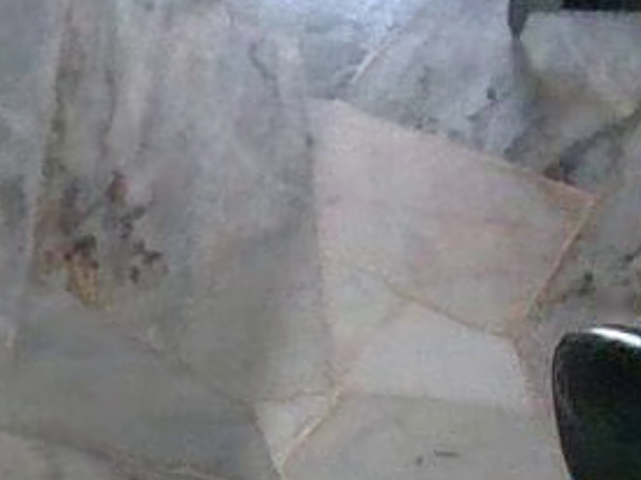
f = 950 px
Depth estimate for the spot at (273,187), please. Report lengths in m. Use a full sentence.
Looking through the camera, the spot at (273,187) is about 1.045 m away.
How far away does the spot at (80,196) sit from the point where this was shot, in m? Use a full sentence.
The camera is separated from the spot at (80,196) by 1.039 m.
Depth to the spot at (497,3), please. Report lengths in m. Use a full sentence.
As far as I can tell, the spot at (497,3) is 1.251 m from the camera.
